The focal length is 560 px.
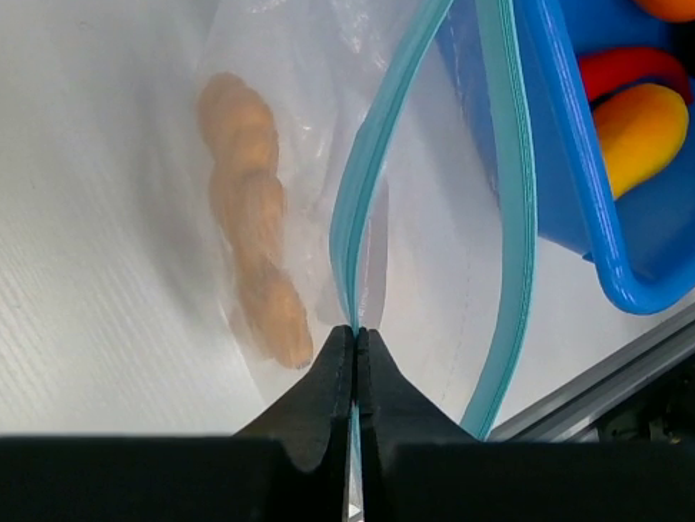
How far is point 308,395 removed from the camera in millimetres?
96

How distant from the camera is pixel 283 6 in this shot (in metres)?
0.310

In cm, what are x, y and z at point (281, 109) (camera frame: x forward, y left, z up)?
(31.7, 3.7, 8.5)

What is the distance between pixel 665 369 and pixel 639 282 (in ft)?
0.901

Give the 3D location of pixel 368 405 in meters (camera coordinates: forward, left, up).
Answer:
(0.093, -0.004, -0.024)

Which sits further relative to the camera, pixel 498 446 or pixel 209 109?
pixel 209 109

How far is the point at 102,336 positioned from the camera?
310 millimetres

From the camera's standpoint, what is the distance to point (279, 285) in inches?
13.03

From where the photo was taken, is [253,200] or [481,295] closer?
[253,200]

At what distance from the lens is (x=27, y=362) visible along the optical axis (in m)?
0.297

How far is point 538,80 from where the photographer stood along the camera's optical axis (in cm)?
26.9

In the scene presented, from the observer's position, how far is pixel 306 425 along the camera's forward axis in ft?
0.270

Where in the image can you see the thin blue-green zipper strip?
(343, 229)

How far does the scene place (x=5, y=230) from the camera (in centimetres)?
28.2

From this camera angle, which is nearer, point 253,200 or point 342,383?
point 342,383

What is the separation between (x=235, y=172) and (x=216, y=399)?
5.50 inches

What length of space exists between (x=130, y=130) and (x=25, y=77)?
0.052 meters

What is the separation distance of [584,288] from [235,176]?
30.3 centimetres
